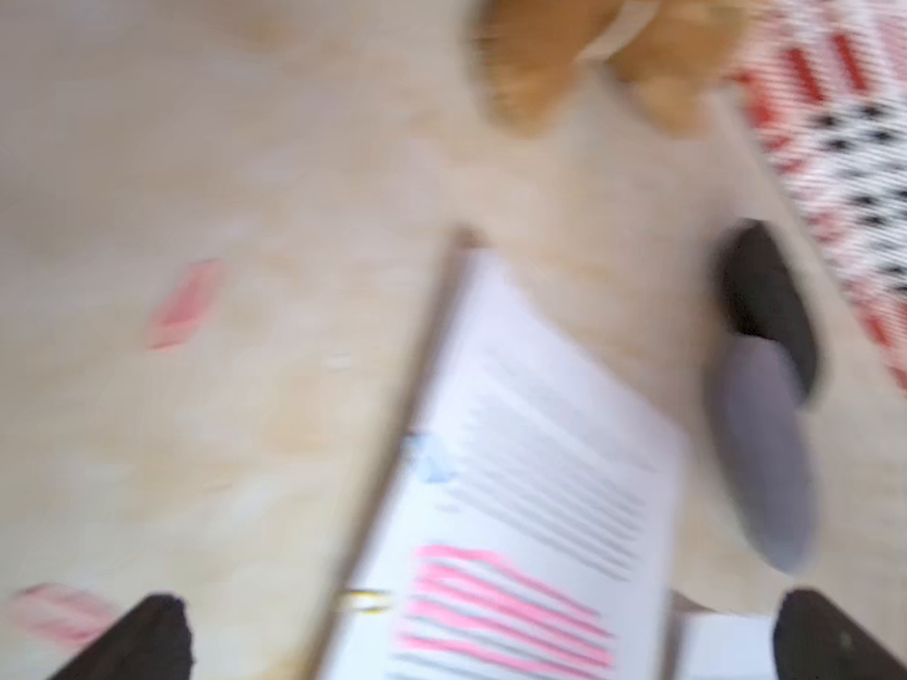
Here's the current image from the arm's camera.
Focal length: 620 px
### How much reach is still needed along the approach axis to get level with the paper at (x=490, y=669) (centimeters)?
Approximately 10.1 centimeters.

